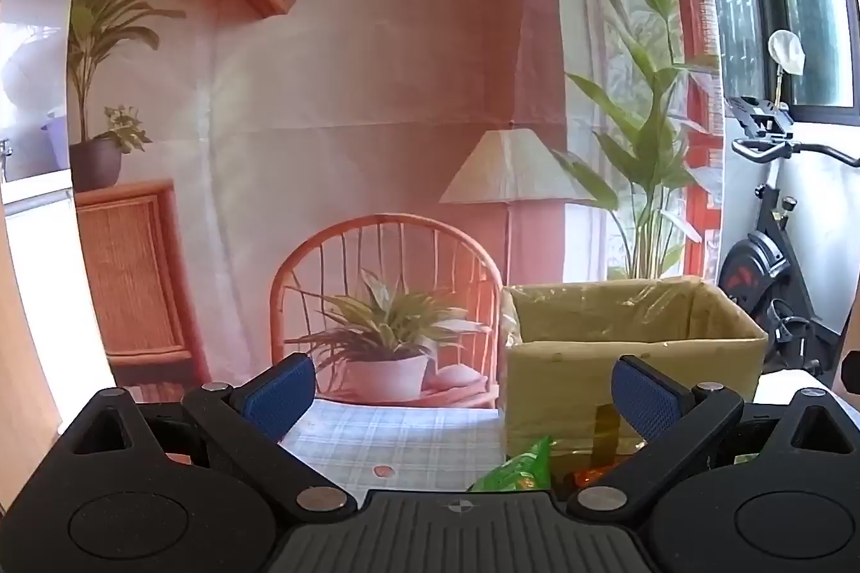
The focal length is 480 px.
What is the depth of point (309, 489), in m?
0.062
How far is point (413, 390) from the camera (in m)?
0.828
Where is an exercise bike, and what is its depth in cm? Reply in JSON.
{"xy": [761, 276], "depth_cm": 142.8}
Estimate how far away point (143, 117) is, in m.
0.610
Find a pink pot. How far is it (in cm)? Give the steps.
Location: (373, 383)
Edges: (346, 384), (424, 377)
Span in the image = √((424 − 346)² + (384 − 377)²) = 78 px
Real span ≈ 13.9 cm
Depth = focal length × real span / span in the image = 480 × 13.9 / 78 = 85.5 cm
